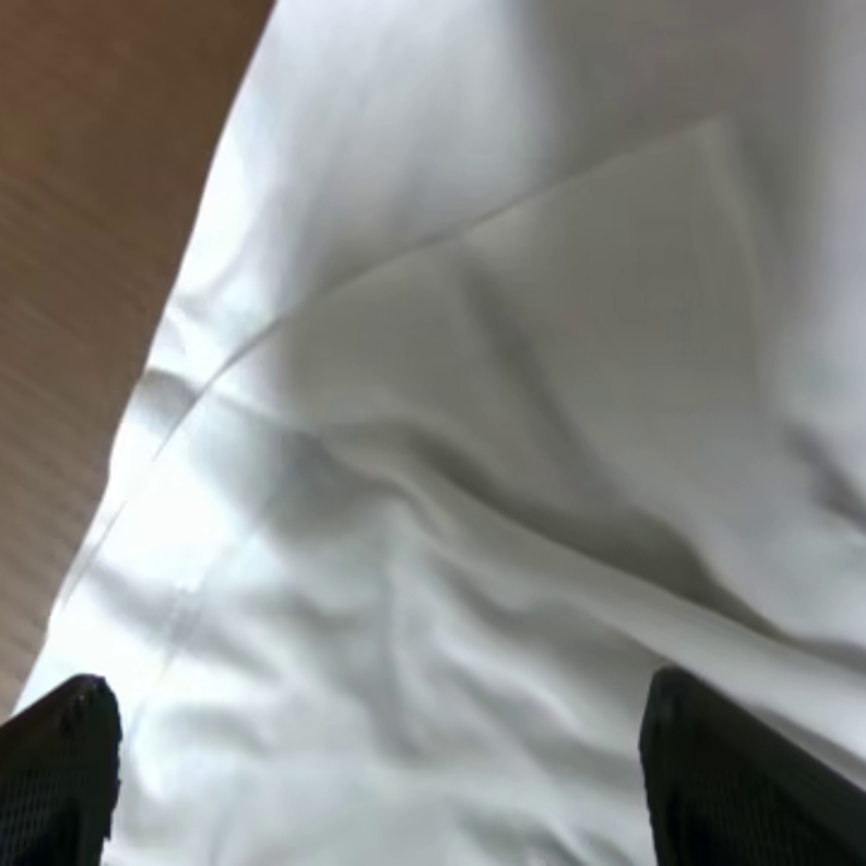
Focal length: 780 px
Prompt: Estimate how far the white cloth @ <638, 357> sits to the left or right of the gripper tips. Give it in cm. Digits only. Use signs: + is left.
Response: -6.1

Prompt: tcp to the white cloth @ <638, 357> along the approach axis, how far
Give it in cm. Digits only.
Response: 9.1

